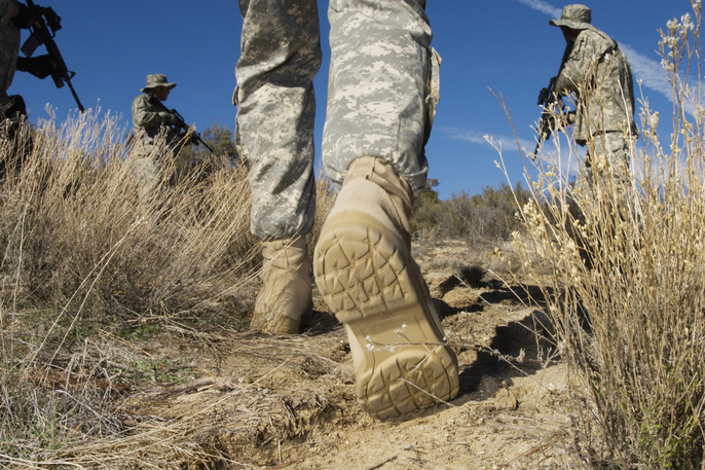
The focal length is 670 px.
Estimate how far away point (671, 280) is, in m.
0.761
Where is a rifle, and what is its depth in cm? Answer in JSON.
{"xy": [44, 36], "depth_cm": 295.3}
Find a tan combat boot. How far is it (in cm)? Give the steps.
Position in the image: (383, 294)
Edge pixels: (355, 160), (410, 409)
Size in the image = √((410 − 355)² + (409 − 160)²) = 255 px
Real size ≈ 33.1 cm
Depth = focal length × real size ÷ size in the image = 670 × 33.1 ÷ 255 = 87.0 cm
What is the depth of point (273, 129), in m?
1.286
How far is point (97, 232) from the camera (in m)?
1.467
